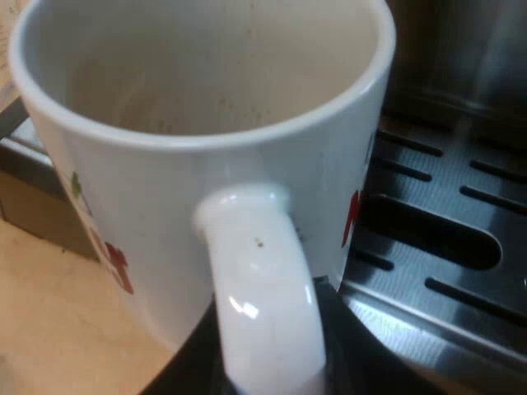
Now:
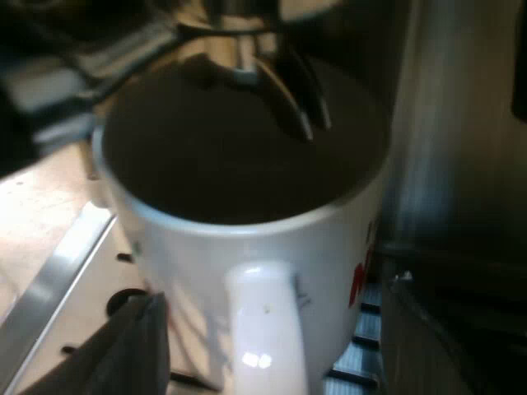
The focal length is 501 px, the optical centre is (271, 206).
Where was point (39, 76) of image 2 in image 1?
out of view
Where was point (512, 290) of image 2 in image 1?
[443, 117]
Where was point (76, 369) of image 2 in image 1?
on the gripper
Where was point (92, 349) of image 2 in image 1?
on the gripper
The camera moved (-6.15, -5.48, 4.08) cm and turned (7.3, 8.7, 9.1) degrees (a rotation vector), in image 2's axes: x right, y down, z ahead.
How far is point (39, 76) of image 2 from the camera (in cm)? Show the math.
Same point in image 1: out of view, so can't triangulate
Depth by eye ≈ 7.9 cm
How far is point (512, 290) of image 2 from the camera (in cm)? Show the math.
Same point in image 1: (443, 117)
Lens distortion: small
Without the rotation = (443, 117) rotated by (-7.3, -8.7, -9.1) degrees = (349, 165)
Shift in x = 349 − 512 = -163 px
Pixels from centre = 349 − 271 = 78 px
Depth = (focal length × move right − pixels from centre × move ahead) ÷ shift = (501 × (-6.15) − 78 × 4.08) ÷ (-163) = (-3081.15 − 318.24) ÷ (-163) = -3399.39 ÷ (-163) = 20.9 cm
